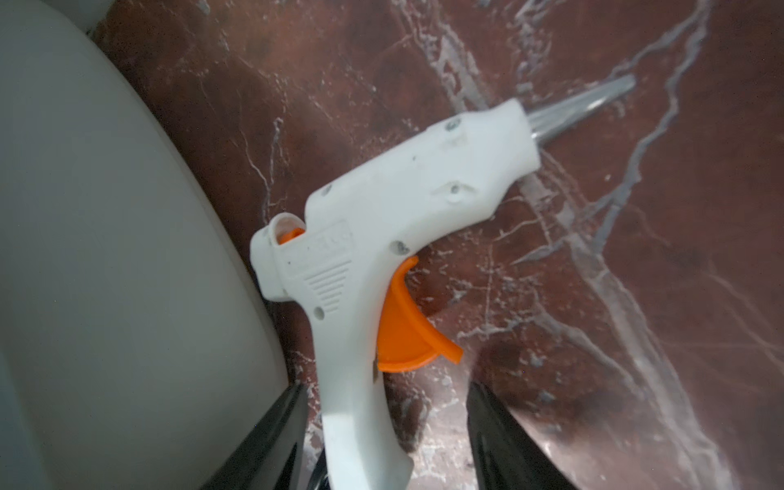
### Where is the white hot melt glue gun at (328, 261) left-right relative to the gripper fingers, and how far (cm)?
2.0 centimeters to the left

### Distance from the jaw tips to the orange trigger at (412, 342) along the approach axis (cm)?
0.6 centimeters

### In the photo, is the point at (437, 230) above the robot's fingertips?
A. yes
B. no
A

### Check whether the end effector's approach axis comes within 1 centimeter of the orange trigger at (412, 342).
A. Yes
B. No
B

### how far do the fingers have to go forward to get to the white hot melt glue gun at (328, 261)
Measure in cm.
1.7 centimeters

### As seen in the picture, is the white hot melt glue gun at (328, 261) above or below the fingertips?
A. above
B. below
A

